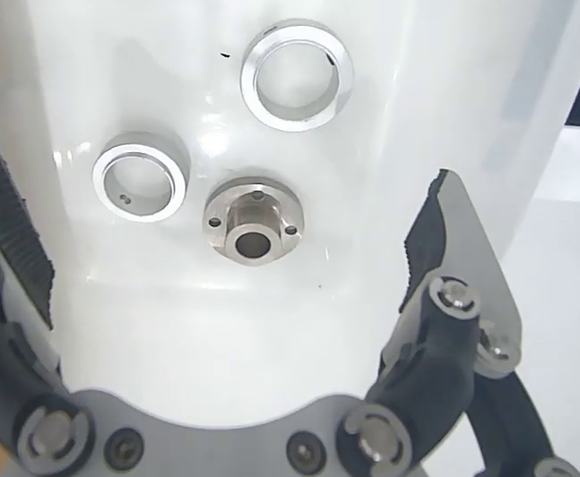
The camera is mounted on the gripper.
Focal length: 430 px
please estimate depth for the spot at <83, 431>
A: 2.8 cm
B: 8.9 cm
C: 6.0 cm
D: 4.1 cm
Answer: C
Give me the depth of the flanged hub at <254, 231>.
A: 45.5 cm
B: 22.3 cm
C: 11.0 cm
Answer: B
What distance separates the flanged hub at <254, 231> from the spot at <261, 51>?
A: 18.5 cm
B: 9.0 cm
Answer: B
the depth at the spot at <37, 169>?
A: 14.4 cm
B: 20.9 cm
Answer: B
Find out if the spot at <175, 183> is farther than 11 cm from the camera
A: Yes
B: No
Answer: A
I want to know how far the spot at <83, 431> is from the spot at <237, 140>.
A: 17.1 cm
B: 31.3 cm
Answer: A
